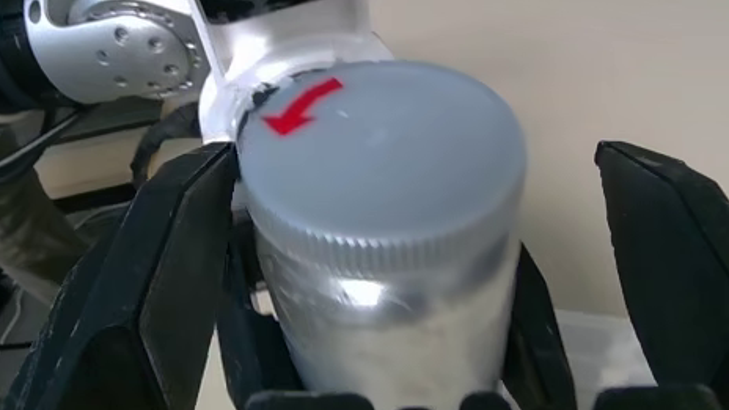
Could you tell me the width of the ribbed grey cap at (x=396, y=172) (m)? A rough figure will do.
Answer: 0.05 m
